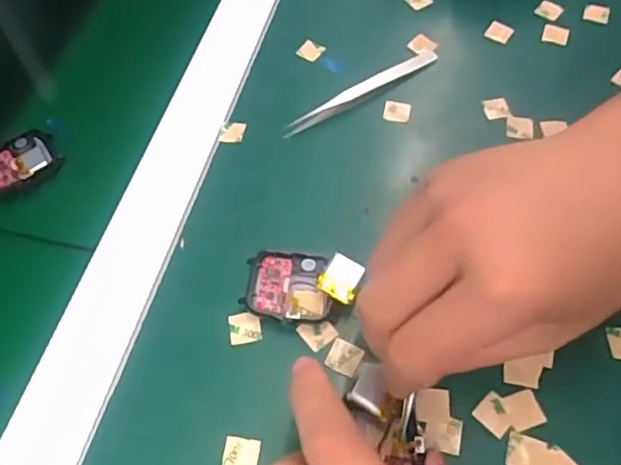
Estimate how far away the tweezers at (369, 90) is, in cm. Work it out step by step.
Edge pixels: (284, 132), (435, 52)
Actual size parallel to the image plane ≈ 10.8 cm
Size in pixels = √((435 − 284)² + (132 − 52)²) = 171 px
Focal length ≈ 610 px
Distance from the camera = focal length × actual size ÷ size in pixels = 610 × 10.8 ÷ 171 = 38.5 cm
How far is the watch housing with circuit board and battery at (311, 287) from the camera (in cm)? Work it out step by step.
Edge pixels: (247, 282), (359, 286)
Actual size parallel to the image plane ≈ 5.6 cm
Size in pixels = √((359 − 247)² + (286 − 282)²) = 112 px
Distance from the camera = focal length × actual size ÷ size in pixels = 610 × 5.6 ÷ 112 = 30.5 cm
